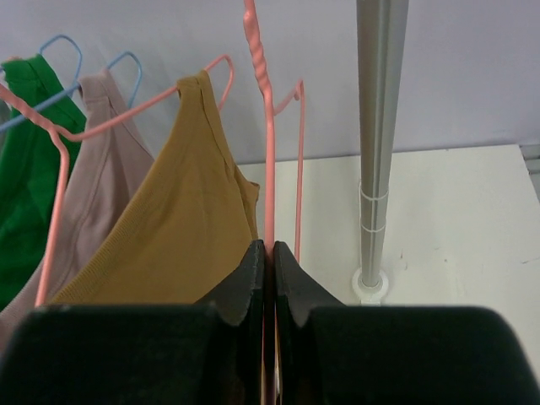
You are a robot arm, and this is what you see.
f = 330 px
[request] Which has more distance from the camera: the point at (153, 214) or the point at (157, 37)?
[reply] The point at (157, 37).
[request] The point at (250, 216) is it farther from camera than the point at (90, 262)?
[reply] Yes.
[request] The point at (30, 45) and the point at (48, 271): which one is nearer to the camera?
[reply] The point at (48, 271).
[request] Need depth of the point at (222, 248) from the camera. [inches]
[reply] Approximately 15.4 inches.
